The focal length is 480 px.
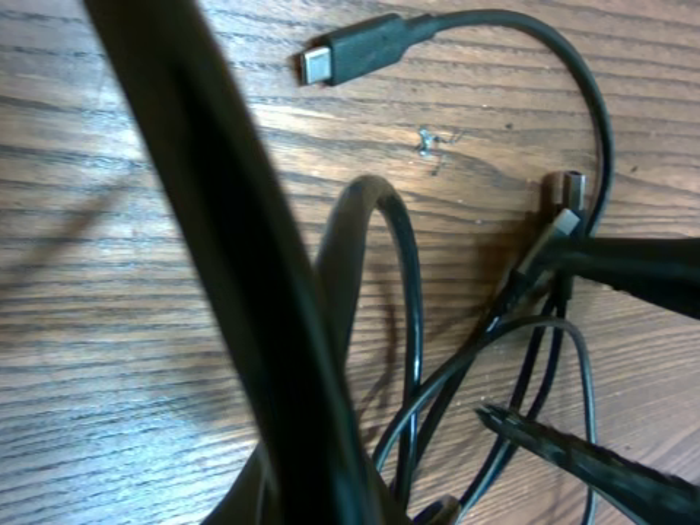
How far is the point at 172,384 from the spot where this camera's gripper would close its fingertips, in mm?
43

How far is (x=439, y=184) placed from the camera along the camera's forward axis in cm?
15.2

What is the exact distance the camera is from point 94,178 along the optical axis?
0.315 ft

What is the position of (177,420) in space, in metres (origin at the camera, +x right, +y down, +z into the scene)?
(-0.045, 0.041, 0.119)

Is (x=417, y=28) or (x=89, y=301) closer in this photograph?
(x=89, y=301)

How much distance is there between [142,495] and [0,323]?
0.057 metres

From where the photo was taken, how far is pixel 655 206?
0.767 feet

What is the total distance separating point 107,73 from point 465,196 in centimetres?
11.1

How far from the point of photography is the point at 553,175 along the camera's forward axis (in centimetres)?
18.4

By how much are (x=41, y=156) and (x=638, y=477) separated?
15.6 cm

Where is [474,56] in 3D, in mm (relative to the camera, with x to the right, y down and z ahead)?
(38, -63, 148)

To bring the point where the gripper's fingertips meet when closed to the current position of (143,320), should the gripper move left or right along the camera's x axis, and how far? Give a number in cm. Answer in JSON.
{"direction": "left", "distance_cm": 4.1}

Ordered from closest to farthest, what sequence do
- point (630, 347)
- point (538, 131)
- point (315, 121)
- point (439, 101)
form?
point (315, 121) < point (439, 101) < point (538, 131) < point (630, 347)

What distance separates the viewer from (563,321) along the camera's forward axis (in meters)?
0.204

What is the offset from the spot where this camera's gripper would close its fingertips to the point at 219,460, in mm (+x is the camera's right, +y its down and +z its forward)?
(-29, 21, 34)

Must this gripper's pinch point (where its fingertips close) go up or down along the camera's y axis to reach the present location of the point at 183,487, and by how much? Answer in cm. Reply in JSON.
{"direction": "down", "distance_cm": 2.7}

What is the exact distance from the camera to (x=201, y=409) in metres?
0.122

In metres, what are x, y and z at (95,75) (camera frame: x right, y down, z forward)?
(-0.051, -0.038, 0.092)

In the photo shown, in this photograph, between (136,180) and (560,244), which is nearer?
(136,180)

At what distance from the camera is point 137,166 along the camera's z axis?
0.329 feet

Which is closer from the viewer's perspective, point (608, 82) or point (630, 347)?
point (608, 82)

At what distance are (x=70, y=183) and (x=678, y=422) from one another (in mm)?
367

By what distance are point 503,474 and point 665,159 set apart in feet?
0.532

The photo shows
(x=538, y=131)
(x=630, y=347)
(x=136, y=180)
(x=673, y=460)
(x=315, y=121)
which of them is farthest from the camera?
(x=673, y=460)

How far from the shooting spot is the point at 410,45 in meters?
0.132

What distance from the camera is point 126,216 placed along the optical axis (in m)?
0.101

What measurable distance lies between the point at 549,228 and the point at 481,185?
0.038 meters
